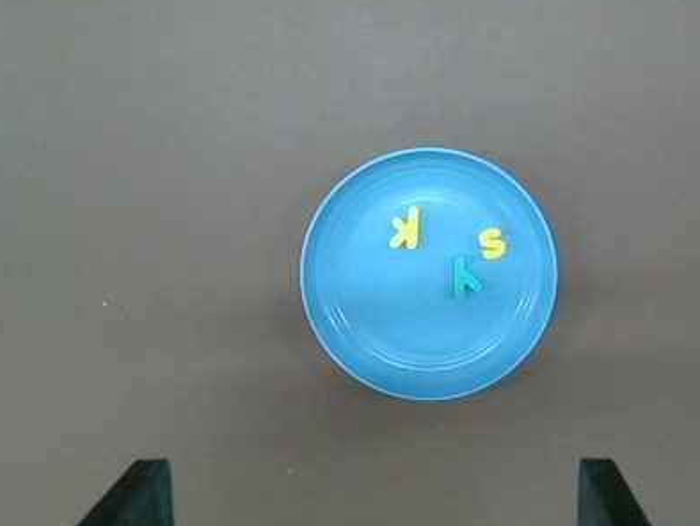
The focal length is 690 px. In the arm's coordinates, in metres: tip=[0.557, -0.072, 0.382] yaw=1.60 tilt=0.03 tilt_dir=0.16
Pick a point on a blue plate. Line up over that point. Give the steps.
Blue plate: pixel (429, 260)
Spot straight below the gripper: (406, 234)
Error right in the image ≈ 0.017 m
Error up in the image ≈ -0.022 m
Image right, in the arm's axes = (cos(yaw), sin(yaw)) = (cos(1.60), sin(1.60)) = (-0.029, 1.000)
Image up, in the arm's axes = (-sin(yaw), cos(yaw)) = (-1.000, -0.029)
Move = error right · image right + error up · image up = 0.017 · (-0.029, 1.000) + (-0.022) · (-1.000, -0.029) = (0.022, 0.018) m
Goal = tip + move = (0.557, -0.072) + (0.022, 0.018) = (0.579, -0.054) m
Length of the move = √(0.022² + 0.018²) = 0.028 m
Already lined up (within 0.02 m)? 0.028 ≥ 0.02, so no
